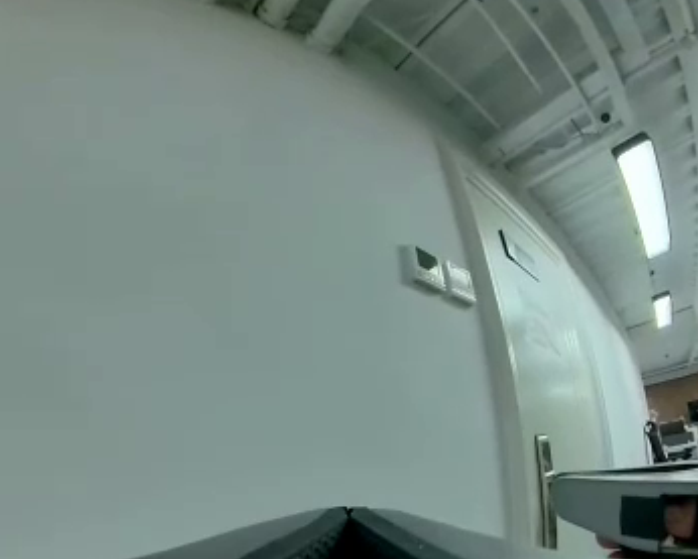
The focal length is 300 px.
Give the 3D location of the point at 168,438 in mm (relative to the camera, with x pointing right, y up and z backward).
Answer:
(-174, -142, -235)

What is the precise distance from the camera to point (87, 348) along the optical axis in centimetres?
23.5

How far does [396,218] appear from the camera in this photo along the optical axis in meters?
0.651

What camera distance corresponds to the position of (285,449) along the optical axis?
293 mm

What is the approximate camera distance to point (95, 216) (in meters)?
0.300

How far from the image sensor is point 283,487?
10.62 inches

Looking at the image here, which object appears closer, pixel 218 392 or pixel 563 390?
pixel 218 392

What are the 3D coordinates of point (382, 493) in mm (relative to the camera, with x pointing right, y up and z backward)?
(45, -276, -330)

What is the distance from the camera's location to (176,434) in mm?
241

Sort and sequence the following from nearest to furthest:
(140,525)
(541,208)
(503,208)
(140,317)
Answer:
1. (140,525)
2. (140,317)
3. (503,208)
4. (541,208)

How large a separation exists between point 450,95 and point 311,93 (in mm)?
1014

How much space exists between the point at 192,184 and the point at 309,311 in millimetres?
237

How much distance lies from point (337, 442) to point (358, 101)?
2.831ft

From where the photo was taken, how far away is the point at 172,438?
9.34 inches

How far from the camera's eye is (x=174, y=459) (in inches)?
8.99

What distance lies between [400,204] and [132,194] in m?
0.517

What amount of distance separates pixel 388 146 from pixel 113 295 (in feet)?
2.380

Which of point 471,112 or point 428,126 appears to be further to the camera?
point 471,112

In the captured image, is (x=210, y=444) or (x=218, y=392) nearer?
(x=210, y=444)

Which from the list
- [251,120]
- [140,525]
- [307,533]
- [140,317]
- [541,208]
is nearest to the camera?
[307,533]

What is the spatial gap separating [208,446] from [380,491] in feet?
0.753

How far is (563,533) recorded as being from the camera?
22.06 inches

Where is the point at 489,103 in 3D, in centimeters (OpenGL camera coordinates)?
(67.4, 89.7, -142.2)
